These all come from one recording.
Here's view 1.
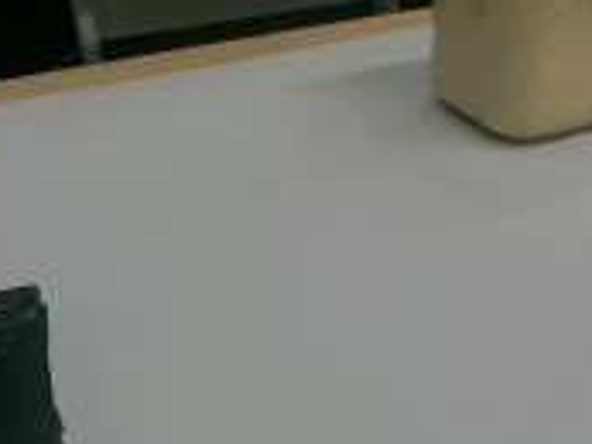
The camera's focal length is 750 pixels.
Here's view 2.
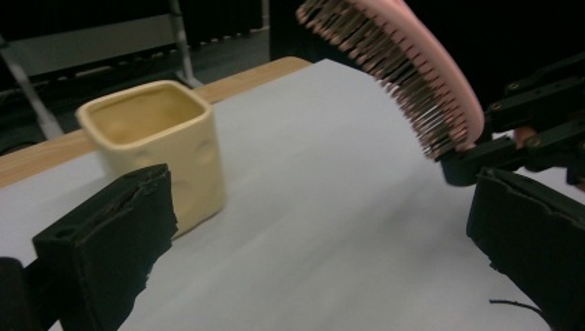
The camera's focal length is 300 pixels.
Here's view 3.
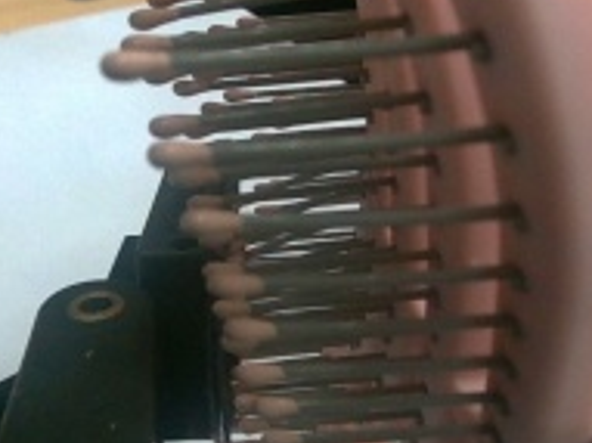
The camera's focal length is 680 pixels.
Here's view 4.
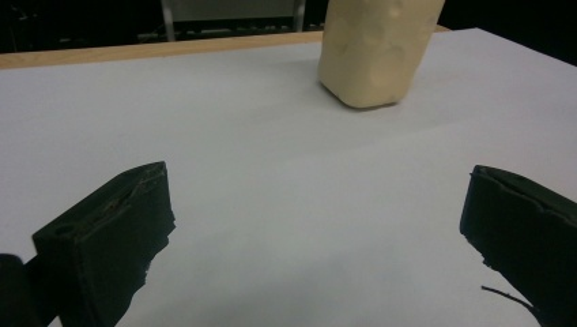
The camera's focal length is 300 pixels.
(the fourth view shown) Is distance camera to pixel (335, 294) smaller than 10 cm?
no
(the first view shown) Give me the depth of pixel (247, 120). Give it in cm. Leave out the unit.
39.2
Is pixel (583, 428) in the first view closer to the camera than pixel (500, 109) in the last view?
yes
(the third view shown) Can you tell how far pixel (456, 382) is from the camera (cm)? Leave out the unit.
6.9
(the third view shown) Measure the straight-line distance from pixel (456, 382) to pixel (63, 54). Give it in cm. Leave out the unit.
40.9
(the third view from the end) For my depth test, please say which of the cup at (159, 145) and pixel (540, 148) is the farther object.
cup at (159, 145)
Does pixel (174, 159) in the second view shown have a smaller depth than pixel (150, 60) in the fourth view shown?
yes
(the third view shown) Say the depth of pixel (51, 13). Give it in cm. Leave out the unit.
48.1
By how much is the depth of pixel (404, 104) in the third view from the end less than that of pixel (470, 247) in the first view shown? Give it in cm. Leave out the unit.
11.0
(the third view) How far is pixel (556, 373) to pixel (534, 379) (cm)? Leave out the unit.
0.2
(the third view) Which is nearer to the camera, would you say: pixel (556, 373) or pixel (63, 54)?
pixel (556, 373)
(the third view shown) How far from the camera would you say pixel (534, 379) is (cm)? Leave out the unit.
6.4
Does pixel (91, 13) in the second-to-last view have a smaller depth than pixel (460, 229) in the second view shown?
no
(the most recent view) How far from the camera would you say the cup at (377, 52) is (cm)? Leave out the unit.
25.9
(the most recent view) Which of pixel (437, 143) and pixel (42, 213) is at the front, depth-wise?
pixel (42, 213)
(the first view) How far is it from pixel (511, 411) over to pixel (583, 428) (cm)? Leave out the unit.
2.0
